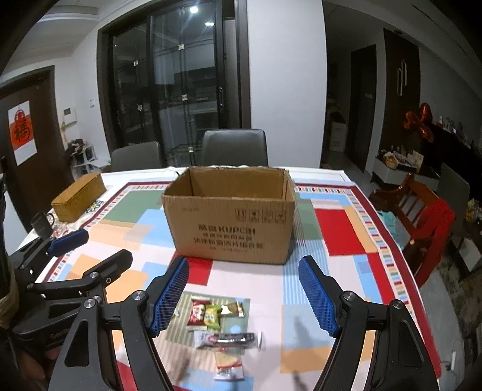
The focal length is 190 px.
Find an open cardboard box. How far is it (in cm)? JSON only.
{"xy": [230, 223], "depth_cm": 30.9}
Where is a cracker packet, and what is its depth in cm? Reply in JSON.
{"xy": [227, 365], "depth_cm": 19.3}
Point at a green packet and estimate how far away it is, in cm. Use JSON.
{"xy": [212, 316], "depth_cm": 25.3}
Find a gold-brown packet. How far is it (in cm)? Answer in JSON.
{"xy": [233, 309], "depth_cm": 27.6}
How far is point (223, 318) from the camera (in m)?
0.271
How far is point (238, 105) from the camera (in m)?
1.354
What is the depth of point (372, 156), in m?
2.139
